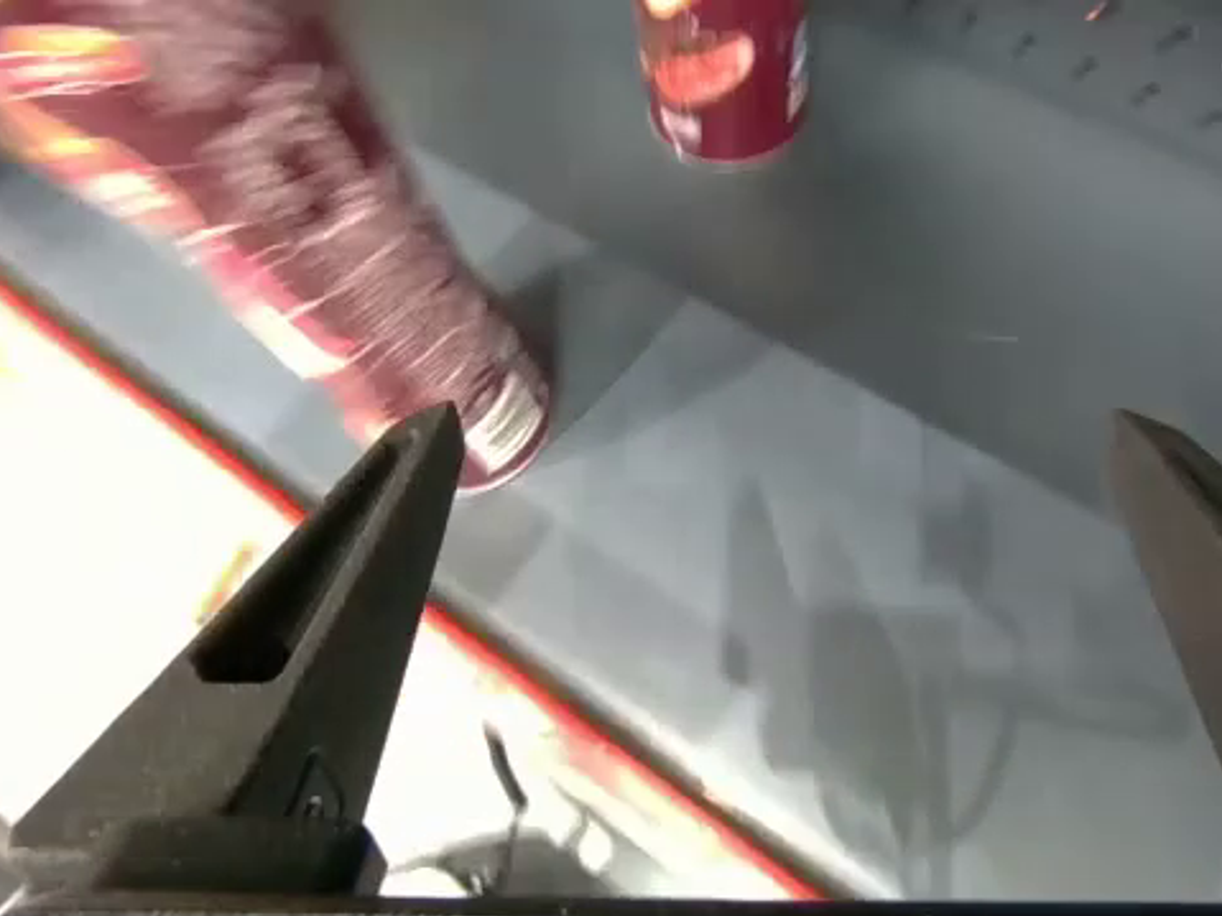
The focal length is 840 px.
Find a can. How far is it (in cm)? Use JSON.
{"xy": [723, 47], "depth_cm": 27.8}
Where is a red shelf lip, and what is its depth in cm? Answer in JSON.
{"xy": [468, 641], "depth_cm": 28.7}
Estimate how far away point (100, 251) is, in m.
0.36
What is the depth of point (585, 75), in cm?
38.3
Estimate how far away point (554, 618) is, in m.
0.29
